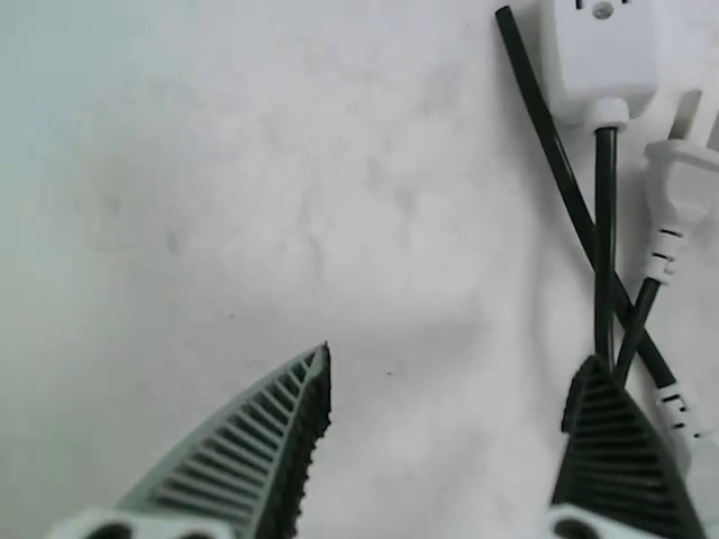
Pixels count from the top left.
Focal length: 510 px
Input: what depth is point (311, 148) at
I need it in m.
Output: 0.155 m.
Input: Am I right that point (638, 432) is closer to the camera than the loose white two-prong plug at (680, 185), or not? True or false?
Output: True.
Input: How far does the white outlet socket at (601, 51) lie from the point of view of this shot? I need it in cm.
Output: 12.6 cm.
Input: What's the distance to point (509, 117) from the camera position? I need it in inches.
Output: 5.8 in.
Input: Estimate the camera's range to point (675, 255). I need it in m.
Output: 0.132 m.
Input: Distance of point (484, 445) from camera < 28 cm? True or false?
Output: True.
